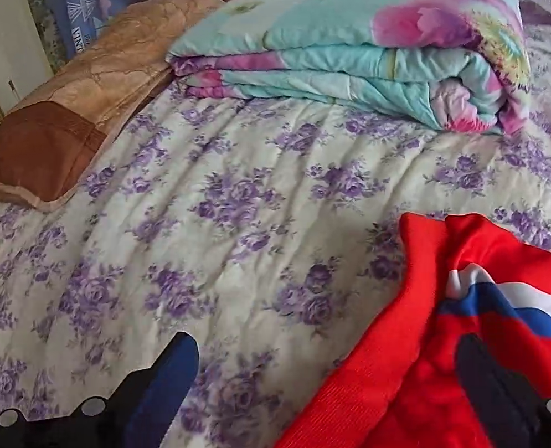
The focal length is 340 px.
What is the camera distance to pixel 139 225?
294 millimetres

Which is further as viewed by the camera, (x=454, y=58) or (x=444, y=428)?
(x=454, y=58)

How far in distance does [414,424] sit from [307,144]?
25.0 centimetres

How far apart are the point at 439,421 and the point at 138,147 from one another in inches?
15.14

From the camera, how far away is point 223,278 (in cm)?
24.3

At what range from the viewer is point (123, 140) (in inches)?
15.27

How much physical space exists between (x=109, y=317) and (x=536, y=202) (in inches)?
13.88

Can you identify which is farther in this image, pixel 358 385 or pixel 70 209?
pixel 70 209

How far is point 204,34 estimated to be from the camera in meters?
0.396

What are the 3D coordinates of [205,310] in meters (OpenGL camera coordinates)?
(-0.049, -0.059, -0.228)

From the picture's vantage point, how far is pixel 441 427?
0.424 ft

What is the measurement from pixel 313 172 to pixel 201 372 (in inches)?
7.20

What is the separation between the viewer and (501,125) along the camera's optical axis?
0.271m

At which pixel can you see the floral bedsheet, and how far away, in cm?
[228, 226], 27.4 cm

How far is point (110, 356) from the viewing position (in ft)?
0.711

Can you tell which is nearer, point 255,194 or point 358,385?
point 358,385

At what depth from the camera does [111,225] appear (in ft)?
0.981

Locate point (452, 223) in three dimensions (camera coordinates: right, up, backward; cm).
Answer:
(10.8, 0.1, -19.0)
